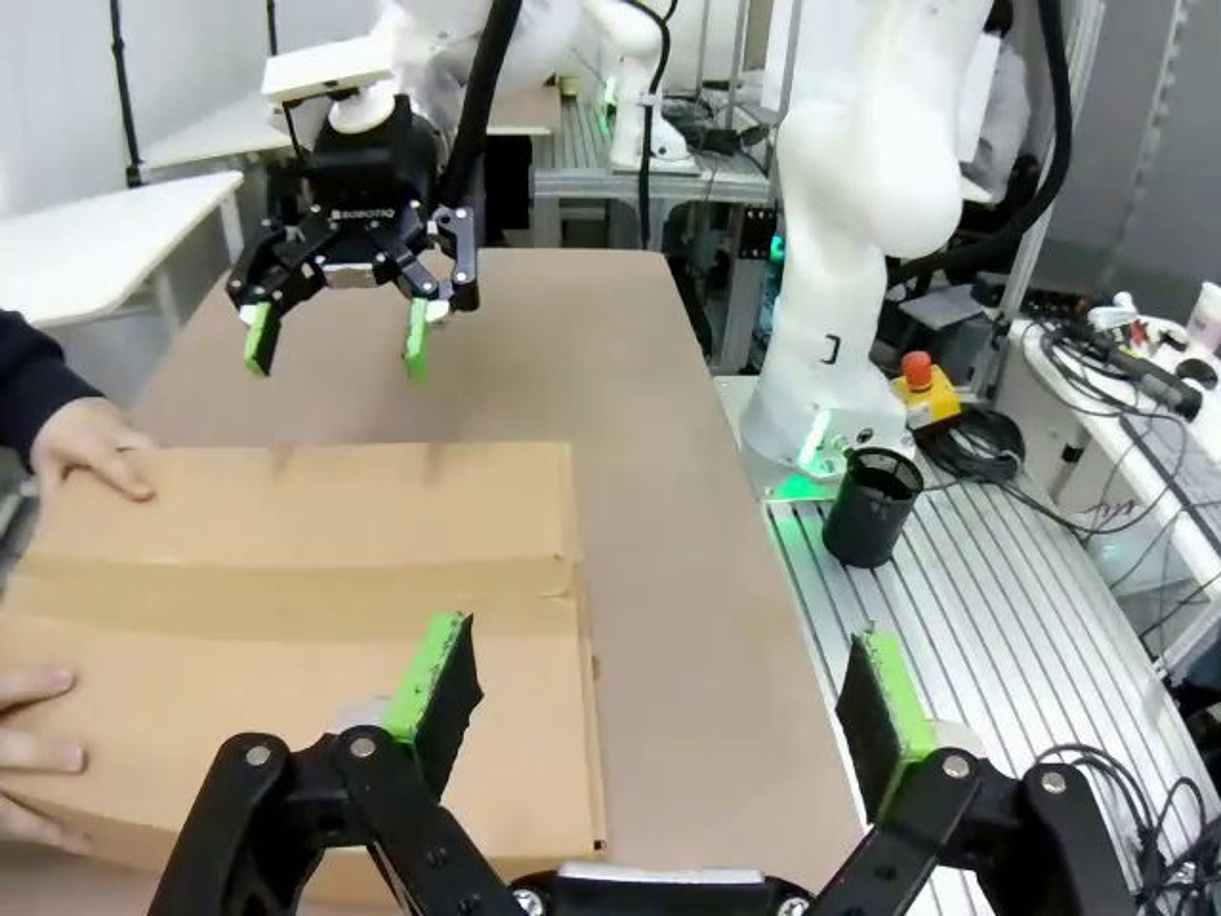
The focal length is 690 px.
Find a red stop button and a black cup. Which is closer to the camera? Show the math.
Red stop button: pixel (920, 369), depth ≈ 79.8 cm
Black cup: pixel (876, 504), depth ≈ 64.3 cm
Comparison: 64.3 < 79.8
Closer: black cup
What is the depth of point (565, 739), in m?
0.275
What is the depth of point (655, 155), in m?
1.566
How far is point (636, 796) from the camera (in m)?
0.360
